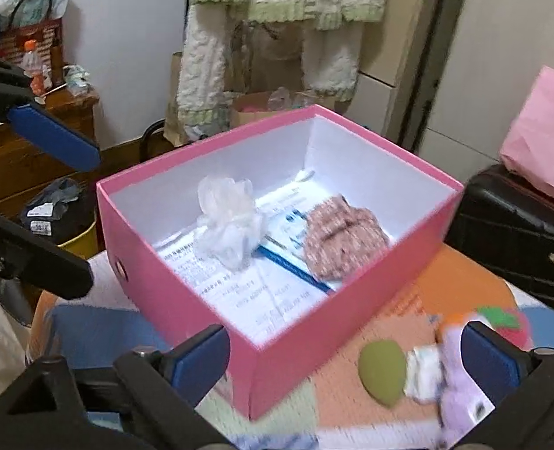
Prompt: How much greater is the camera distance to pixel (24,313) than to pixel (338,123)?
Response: Estimated 13.9 inches.

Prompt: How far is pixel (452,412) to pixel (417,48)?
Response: I'd say 47.0 inches.

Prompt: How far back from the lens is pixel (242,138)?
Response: Roughly 17.6 inches from the viewpoint.

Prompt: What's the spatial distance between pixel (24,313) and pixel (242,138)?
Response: 28.8 inches or so.

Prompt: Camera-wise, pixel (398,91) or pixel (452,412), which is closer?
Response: Looks like pixel (452,412).

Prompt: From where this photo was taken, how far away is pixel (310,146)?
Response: Looks like 21.3 inches.

